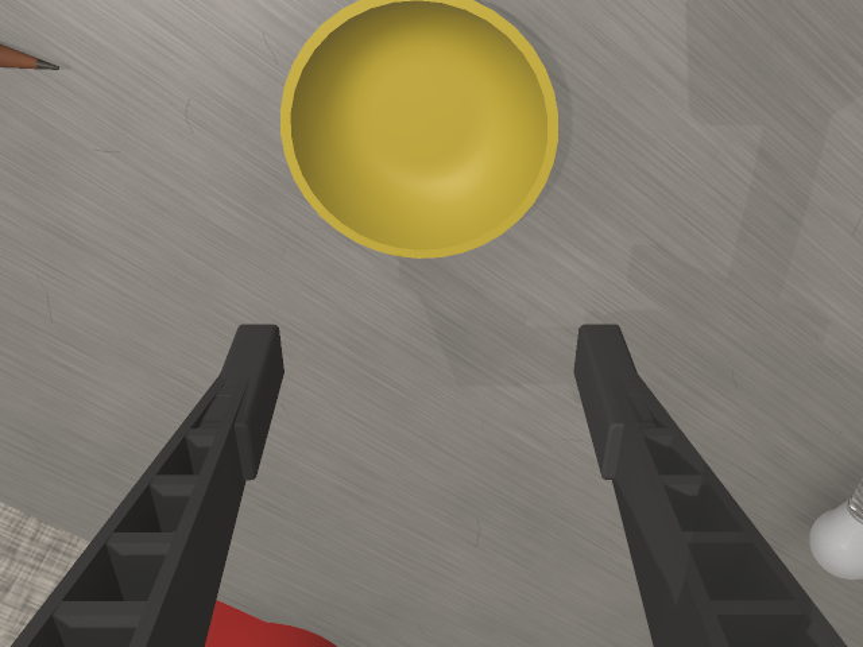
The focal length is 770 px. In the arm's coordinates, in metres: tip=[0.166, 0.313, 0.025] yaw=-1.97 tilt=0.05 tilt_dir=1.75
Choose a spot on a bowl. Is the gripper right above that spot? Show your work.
Bowl: at (420, 124)
Going straight down, the gripper lands at: (442, 178)
Error right in the picture ≈ -0.007 m
Error up in the picture ≈ 0.018 m
Picture right, in the arm's axes = (cos(yaw), sin(yaw)) = (cos(-1.97), sin(-1.97)) = (-0.389, -0.921)
Picture up, in the arm's axes = (-sin(yaw), cos(yaw)) = (0.921, -0.389)
Move = error right · picture right + error up · picture up = -0.007 · (-0.389, -0.921) + 0.018 · (0.921, -0.389) = (0.019, -0.001) m
New position = tip + move = (0.166, 0.313) + (0.019, -0.001) = (0.185, 0.312) m
Distance to move = √(0.019² + (-0.001)²) = 0.019 m
Lined up (within 0.02 m)? 0.019 < 0.02, so yes
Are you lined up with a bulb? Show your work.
Bulb: at (840, 538)
Going straight down, the gripper lands at: (442, 178)
Error right in the picture ≈ 0.161 m
Error up in the picture ≈ -0.144 m
Picture right, in the arm's axes = (cos(yaw), sin(yaw)) = (cos(-1.97), sin(-1.97)) = (-0.389, -0.921)
Picture up, in the arm's axes = (-sin(yaw), cos(yaw)) = (0.921, -0.389)
Move = error right · picture right + error up · picture up = 0.161 · (-0.389, -0.921) + (-0.144) · (0.921, -0.389) = (-0.195, -0.092) m
New position = tip + move = (0.166, 0.313) + (-0.195, -0.092) = (-0.029, 0.221) m
Distance to move = √((-0.195)² + (-0.092)²) = 0.216 m
Lined up (within 0.02 m)? 0.216 ≥ 0.02, so no
